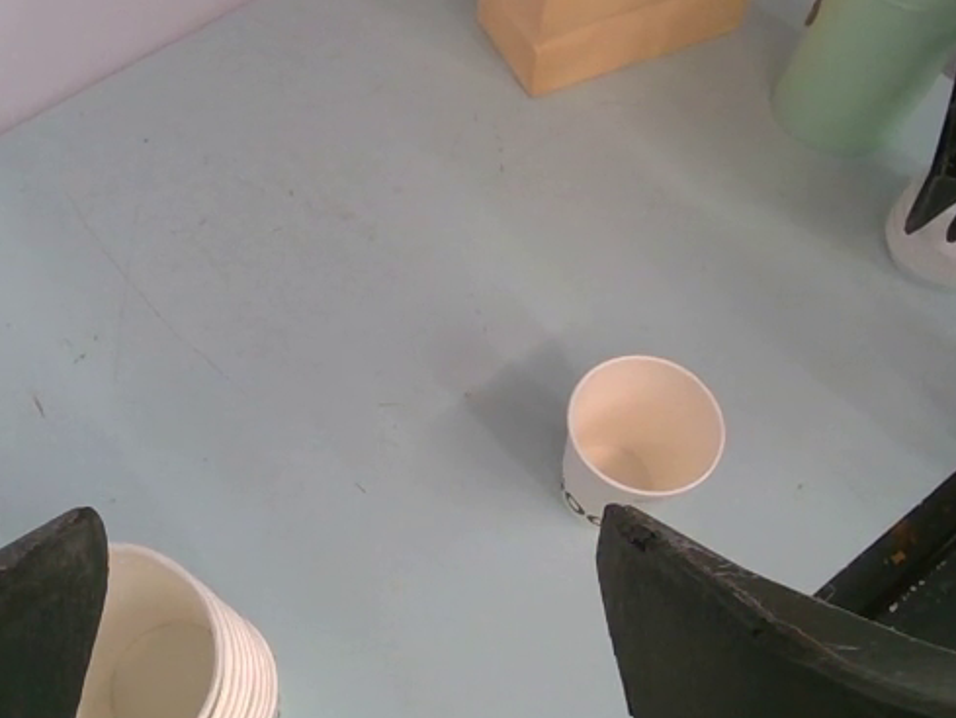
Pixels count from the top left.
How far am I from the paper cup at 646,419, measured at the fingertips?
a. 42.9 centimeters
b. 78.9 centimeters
a
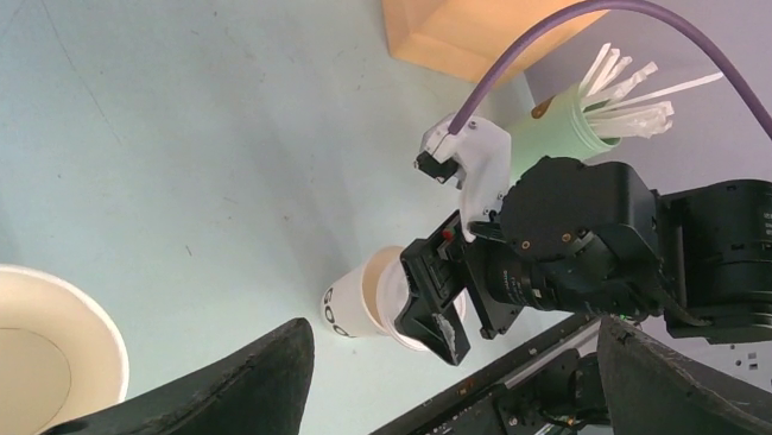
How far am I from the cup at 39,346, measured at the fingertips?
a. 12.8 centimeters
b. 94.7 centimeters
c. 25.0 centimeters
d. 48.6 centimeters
c
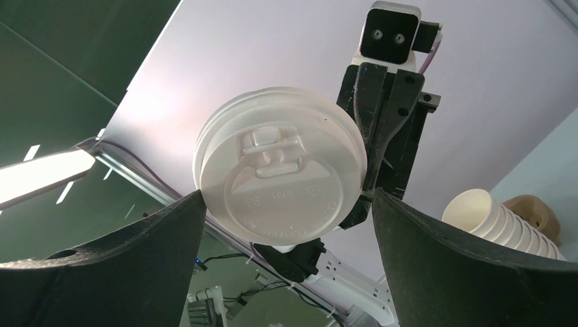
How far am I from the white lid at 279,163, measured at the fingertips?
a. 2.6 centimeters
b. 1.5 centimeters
a
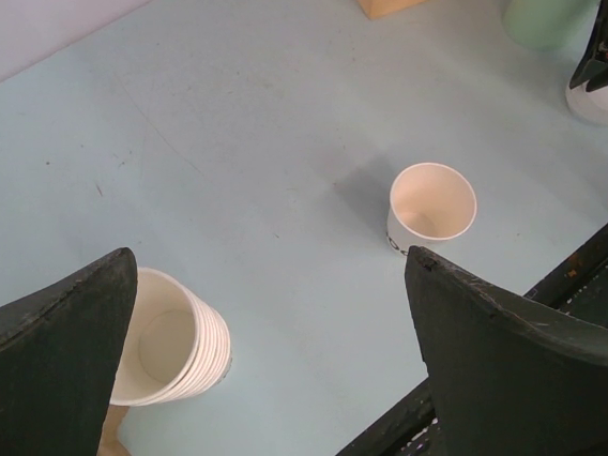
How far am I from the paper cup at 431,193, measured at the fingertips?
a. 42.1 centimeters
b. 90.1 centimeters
a
